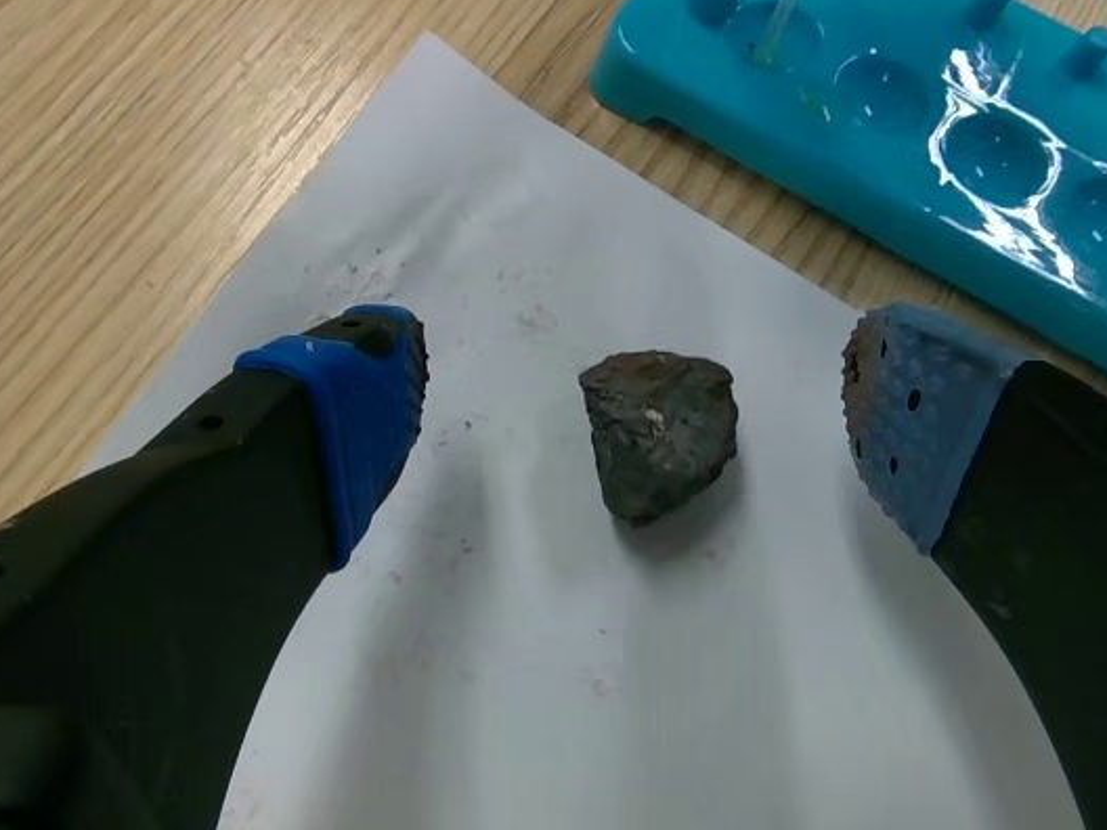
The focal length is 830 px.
[request] Judging by the image, how wide do you think the dark grey mineral at [659, 430] is, in centimeters? Use a full sentence.
[reply] The width across the dark grey mineral at [659, 430] works out to 2.3 cm.
[request] Give me the depth of the white paper at [514, 665]. [centimeters] Use a full sentence.
[reply] From where the picture was taken, the white paper at [514, 665] is about 12.3 cm away.
[request] What is the Euclidean distance between the white paper at [514, 665] and the dark grey mineral at [659, 430], in centimeters? Use a full sentence.
[reply] In the real scene, the white paper at [514, 665] and the dark grey mineral at [659, 430] are separated by 4.1 cm, point to point.
